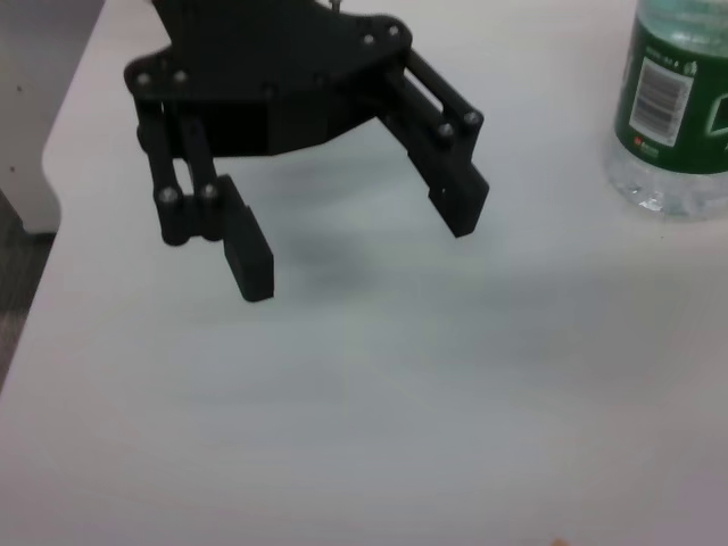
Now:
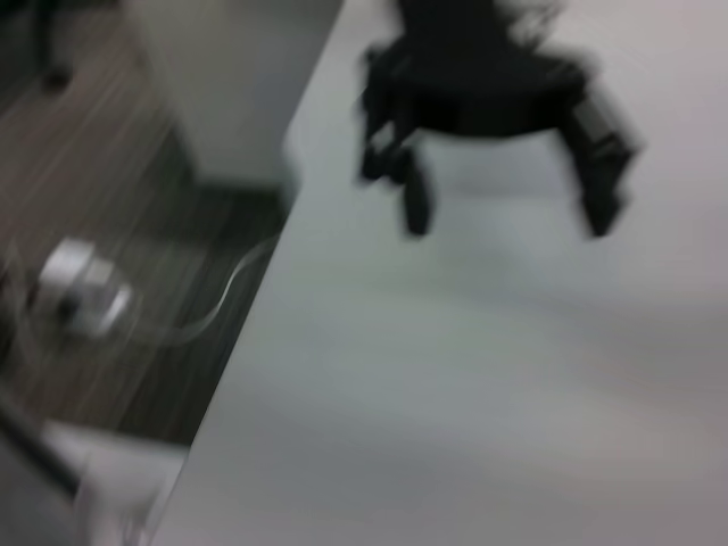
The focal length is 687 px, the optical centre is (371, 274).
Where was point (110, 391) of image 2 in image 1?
out of view
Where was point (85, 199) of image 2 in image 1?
out of view
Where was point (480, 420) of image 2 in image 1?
[318, 470]
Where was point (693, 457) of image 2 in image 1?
[579, 456]
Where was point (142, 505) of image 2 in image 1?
out of view
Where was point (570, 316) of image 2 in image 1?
[410, 312]
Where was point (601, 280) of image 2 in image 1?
[438, 261]
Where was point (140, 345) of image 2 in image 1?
out of view
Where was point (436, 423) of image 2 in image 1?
[261, 490]
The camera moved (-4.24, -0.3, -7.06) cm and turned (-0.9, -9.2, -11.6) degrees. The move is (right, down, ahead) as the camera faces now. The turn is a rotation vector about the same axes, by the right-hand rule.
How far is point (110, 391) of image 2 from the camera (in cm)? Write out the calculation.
In image 1: out of view, so can't triangulate
Depth by eye ≈ 121.4 cm
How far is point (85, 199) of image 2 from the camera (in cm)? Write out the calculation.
In image 1: out of view, so can't triangulate
Depth by eye ≈ 157.8 cm
